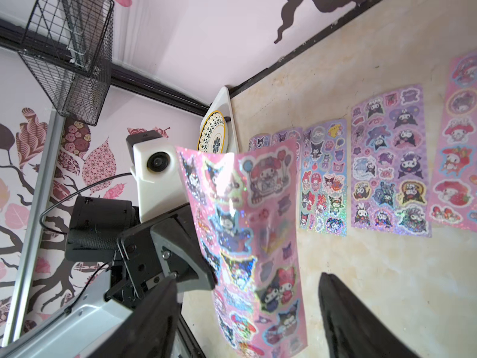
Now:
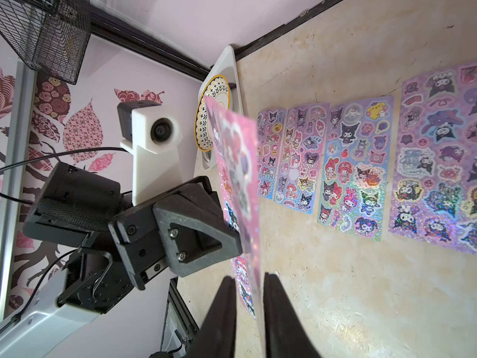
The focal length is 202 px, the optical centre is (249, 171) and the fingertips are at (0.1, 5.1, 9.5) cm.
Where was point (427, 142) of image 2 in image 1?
[370, 151]
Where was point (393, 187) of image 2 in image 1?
[351, 189]
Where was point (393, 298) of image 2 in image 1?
[360, 284]
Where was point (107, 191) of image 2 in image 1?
[120, 211]
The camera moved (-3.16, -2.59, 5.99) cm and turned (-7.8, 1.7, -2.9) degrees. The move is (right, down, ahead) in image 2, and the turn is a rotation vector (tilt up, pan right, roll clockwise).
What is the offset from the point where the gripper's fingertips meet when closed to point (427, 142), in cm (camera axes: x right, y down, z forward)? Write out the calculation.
In image 1: (370, 151)
Lens distortion: small
Corrected for the turn = (370, 151) rotated by (7.8, -1.7, 2.9) degrees = (366, 129)
Shift in x = 366 - 427 = -61 px
Pixels from centre = 366 - 249 = 117 px
Depth = (focal length * move right - pixels from centre * move ahead) / shift = (202 * (-3.16) - 117 * 5.99) / (-61) = (-638.32 - 700.83) / (-61) = -1339.15 / (-61) = 22.0 cm
Right of the camera ≈ 19.5 cm
Down from the camera ≈ -2.9 cm
Offset = (right, down, depth) - fingertips = (19.5, -2.9, 22.0) - (0.1, 5.1, 9.5) = (19.4, -8.0, 12.5) cm
Between the fingers? no
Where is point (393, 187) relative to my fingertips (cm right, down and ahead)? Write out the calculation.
In image 1: (351, 189)
Lens distortion: small
Corrected for the turn = (351, 189) rotated by (7.8, -1.7, 2.9) degrees = (343, 166)
Shift in x = 343 - 393 = -50 px
Pixels from centre = 343 - 249 = 94 px
Depth = (focal length * move right - pixels from centre * move ahead) / shift = (202 * (-3.16) - 94 * 5.99) / (-50) = (-638.32 - 563.06) / (-50) = -1201.38 / (-50) = 24.0 cm
Right of the camera = (x - centre x) * depth / focal length = (393 - 249) * 24.0 / 202 = 17.1 cm
Down from the camera = (y - centre y) * depth / focal length = (187 - 171) * 24.0 / 202 = 1.9 cm
Offset = (right, down, depth) - fingertips = (17.1, 1.9, 24.0) - (0.1, 5.1, 9.5) = (17.0, -3.2, 14.5) cm
Between the fingers? no
